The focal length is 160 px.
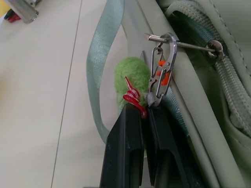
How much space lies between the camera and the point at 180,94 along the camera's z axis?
0.069m

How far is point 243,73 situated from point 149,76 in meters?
0.047

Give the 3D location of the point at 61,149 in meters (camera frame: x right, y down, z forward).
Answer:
(-0.103, 0.088, 0.246)

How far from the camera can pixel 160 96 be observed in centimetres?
7.6

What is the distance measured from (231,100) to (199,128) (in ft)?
0.065

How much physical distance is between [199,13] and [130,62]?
0.047 meters

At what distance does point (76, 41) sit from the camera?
1.181 feet

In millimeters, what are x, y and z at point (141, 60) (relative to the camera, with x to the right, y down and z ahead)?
(11, -24, 106)

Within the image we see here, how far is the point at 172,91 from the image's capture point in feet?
0.237

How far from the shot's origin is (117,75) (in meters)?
0.100

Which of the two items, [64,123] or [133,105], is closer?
[133,105]

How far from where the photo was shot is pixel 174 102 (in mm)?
72

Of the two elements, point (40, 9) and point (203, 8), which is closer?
point (203, 8)

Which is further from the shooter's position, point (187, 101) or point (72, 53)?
point (72, 53)

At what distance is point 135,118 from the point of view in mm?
70

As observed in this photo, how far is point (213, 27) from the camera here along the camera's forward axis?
2.82 inches

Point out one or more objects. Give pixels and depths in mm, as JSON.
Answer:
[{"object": "green plush keychain", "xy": [131, 75], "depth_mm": 94}, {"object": "metal clip", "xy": [161, 75], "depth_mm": 73}]

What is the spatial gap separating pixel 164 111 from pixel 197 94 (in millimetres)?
17
